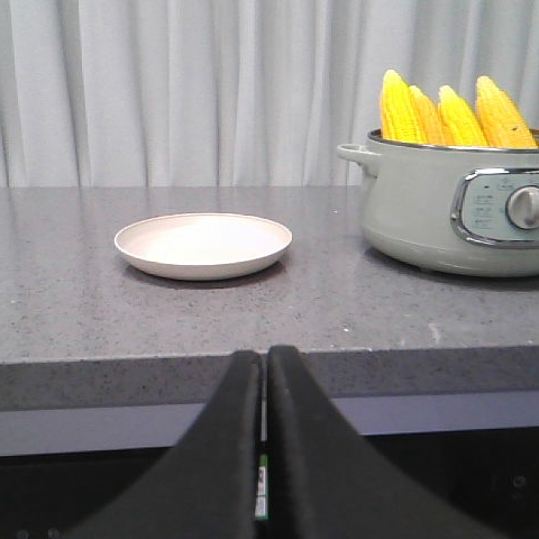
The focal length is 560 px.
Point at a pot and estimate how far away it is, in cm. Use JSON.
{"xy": [484, 212], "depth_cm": 51.1}
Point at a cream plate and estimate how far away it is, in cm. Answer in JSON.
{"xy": [185, 246], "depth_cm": 64.2}
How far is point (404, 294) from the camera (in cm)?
52.8
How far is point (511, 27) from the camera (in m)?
0.987
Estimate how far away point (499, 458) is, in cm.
48.2
